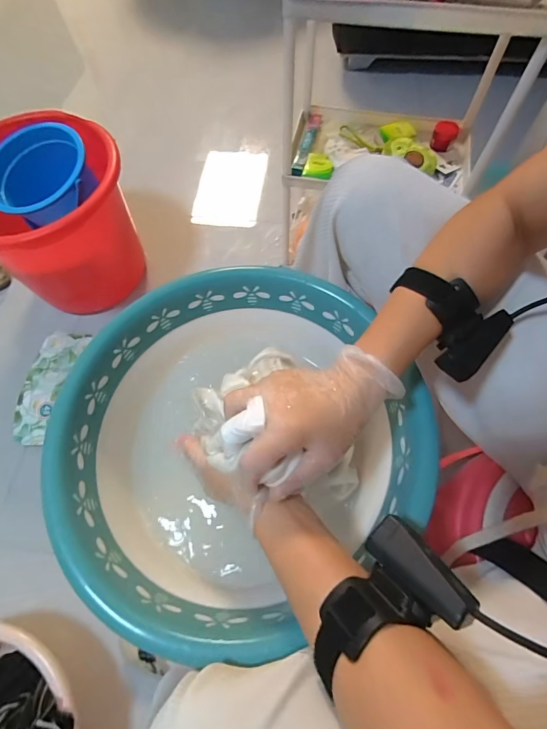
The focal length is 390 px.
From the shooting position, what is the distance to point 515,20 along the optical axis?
39.4 centimetres

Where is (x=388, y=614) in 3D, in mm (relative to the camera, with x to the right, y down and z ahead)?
(68, 149, 250)

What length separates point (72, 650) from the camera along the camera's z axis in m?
0.65

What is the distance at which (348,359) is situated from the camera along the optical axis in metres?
0.33

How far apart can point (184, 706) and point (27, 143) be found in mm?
903

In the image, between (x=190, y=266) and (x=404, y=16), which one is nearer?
(x=404, y=16)

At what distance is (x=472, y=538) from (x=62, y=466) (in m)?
0.42

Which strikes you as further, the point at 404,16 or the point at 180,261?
the point at 180,261

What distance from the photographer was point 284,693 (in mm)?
254

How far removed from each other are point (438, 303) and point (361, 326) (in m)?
0.12

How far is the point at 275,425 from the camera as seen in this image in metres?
0.30

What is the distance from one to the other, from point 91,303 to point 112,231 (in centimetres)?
17.7

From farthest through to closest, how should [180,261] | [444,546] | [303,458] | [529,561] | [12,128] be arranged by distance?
1. [180,261]
2. [12,128]
3. [444,546]
4. [529,561]
5. [303,458]

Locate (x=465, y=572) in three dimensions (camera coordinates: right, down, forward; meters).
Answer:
(0.179, 0.192, 0.386)

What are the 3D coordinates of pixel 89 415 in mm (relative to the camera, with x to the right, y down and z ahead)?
(-201, 51, 420)

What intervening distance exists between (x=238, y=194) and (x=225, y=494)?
1668mm

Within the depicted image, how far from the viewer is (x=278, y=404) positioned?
310mm

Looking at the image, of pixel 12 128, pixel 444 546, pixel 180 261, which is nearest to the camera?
pixel 444 546

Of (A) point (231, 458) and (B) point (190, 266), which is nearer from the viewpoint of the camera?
(A) point (231, 458)

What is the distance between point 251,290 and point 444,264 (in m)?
0.22

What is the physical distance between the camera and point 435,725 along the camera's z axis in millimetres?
207

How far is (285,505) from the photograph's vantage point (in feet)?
1.06

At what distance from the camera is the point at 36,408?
754 mm
